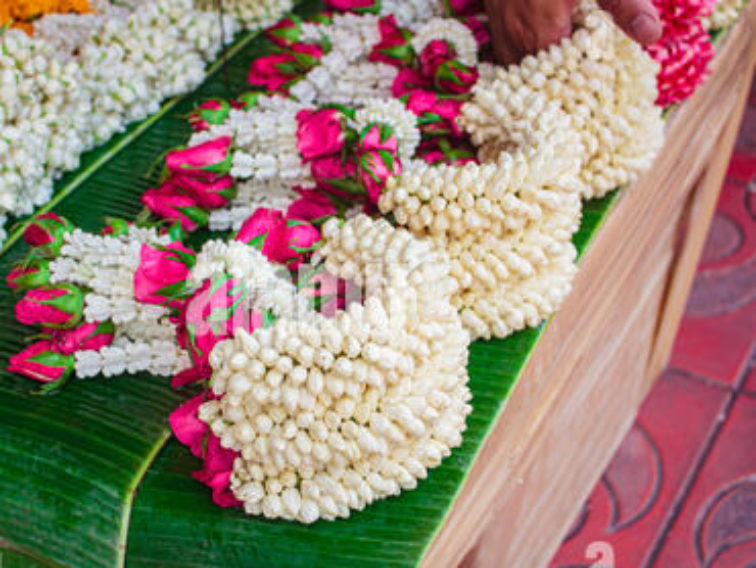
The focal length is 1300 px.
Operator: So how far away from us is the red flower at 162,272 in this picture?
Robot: 558mm
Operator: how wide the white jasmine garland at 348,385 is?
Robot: 123mm
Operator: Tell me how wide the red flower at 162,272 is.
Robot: 24mm
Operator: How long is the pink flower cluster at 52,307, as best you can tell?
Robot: 77mm
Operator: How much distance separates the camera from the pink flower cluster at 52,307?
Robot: 568mm
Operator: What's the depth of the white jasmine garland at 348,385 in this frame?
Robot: 499mm
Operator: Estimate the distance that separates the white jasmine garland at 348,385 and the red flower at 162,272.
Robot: 107mm
